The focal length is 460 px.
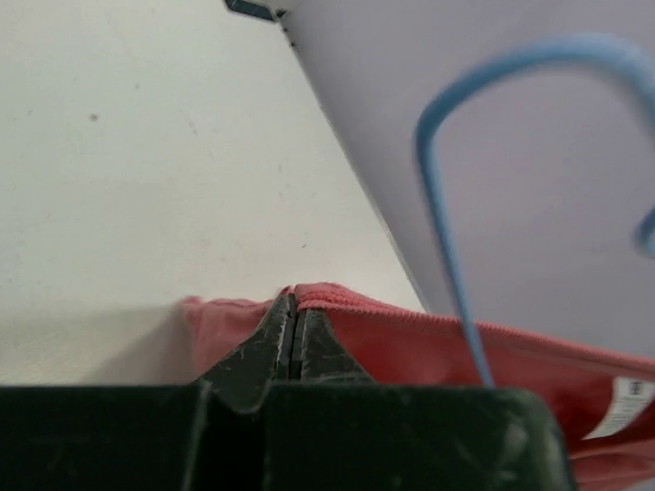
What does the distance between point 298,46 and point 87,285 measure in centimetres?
61.3

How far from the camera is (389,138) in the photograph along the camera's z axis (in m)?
0.77

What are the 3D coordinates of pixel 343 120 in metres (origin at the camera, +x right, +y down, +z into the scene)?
(0.027, -0.215, 0.803)

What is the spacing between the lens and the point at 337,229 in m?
0.64

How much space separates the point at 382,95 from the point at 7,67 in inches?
20.61

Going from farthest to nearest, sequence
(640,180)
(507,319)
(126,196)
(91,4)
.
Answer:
(507,319), (640,180), (91,4), (126,196)

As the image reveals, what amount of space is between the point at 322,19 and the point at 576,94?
422 mm

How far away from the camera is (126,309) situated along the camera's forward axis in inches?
15.01

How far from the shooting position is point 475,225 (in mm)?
717

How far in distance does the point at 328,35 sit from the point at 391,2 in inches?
4.78

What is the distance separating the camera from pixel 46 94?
1.341ft

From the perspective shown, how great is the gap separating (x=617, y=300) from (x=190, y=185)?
579mm

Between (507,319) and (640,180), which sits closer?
(640,180)

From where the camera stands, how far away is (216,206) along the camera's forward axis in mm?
499

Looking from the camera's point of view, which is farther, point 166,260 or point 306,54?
point 306,54

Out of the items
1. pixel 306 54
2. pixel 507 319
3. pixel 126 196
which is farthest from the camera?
pixel 306 54

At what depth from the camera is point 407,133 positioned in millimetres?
747

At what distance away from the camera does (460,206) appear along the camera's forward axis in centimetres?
72.4

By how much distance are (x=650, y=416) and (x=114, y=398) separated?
24.0cm

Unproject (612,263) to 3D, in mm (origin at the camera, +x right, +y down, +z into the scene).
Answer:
(385, 24, 629)

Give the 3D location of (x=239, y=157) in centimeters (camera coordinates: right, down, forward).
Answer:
(-10.6, -10.6, 55.8)

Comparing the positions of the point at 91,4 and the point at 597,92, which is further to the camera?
the point at 597,92

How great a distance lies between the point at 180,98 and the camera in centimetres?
52.8
